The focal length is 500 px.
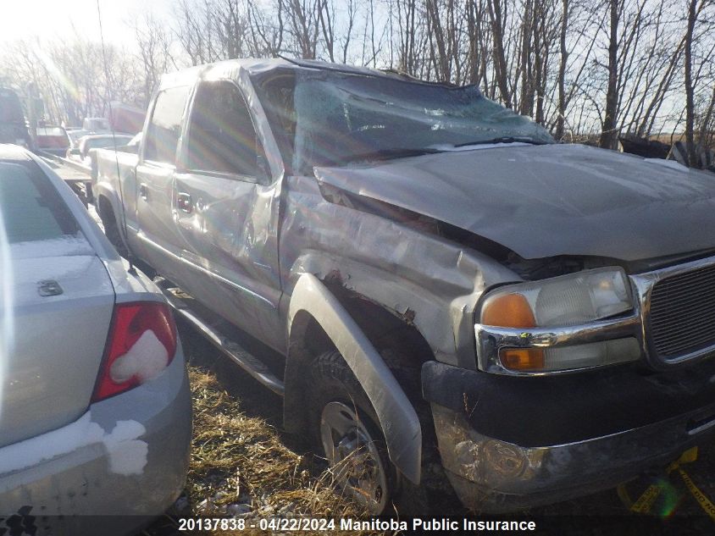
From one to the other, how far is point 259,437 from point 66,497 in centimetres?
135

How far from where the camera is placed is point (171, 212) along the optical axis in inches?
135

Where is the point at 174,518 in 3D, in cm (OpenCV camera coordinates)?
(-76, 104, 207)

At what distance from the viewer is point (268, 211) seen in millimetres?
2438

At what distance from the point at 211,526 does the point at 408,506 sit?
2.75 feet

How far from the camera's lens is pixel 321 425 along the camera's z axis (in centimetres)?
221

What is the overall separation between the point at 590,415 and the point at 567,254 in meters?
0.46

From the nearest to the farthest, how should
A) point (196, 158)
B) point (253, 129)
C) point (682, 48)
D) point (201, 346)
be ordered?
point (253, 129) < point (196, 158) < point (201, 346) < point (682, 48)

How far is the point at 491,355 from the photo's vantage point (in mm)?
1437

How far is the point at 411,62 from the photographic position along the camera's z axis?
35.3ft

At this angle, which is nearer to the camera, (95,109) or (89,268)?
(89,268)

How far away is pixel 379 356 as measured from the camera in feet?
5.66

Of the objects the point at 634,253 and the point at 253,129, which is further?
the point at 253,129

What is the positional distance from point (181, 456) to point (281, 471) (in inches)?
31.0

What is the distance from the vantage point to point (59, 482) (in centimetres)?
137

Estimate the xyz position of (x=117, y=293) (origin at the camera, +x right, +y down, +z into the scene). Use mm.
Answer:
(-799, 85, 1657)

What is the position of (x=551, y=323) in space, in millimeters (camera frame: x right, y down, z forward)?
(568, 163, 1455)

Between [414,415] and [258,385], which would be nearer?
[414,415]

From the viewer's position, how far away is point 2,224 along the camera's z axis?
6.48ft

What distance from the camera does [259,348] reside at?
3.36 metres

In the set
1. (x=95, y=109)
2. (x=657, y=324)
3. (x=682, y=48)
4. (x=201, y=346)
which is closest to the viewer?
(x=657, y=324)

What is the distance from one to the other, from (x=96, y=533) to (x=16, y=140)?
23694 millimetres

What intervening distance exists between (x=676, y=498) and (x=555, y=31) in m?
8.37
